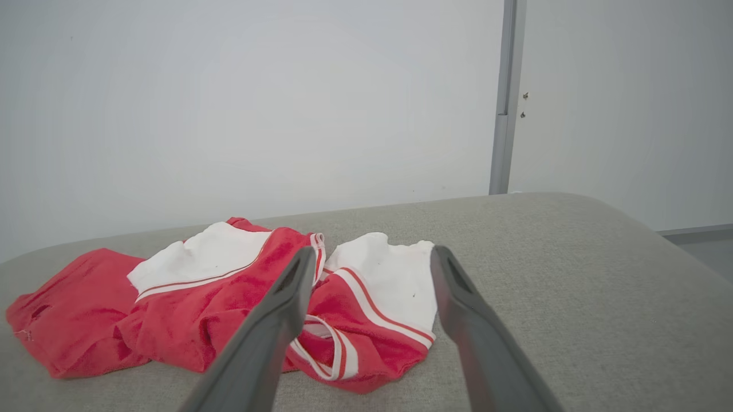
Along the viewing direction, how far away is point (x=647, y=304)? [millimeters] 234 millimeters
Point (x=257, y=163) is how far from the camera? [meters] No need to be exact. 0.58 meters
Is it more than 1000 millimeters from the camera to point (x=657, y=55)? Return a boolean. false
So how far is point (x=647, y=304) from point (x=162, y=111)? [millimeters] 748 millimeters
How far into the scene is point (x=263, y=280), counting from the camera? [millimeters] 254 millimeters
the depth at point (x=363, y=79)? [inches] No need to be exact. 20 inches
